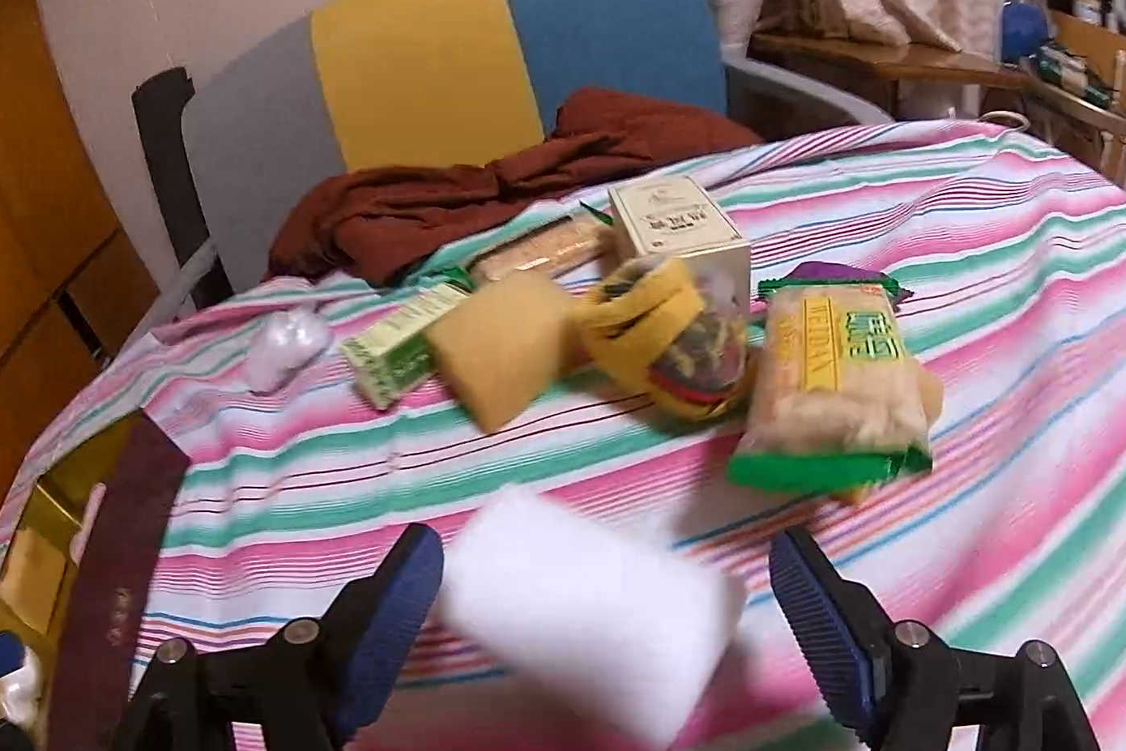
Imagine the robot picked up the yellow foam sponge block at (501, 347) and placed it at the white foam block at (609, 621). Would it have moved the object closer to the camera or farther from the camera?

closer

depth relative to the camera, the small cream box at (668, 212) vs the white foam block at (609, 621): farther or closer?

farther

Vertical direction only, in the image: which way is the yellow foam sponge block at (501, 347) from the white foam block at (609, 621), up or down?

up

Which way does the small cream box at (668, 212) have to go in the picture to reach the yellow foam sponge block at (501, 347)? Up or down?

down

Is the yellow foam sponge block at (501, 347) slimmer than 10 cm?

yes

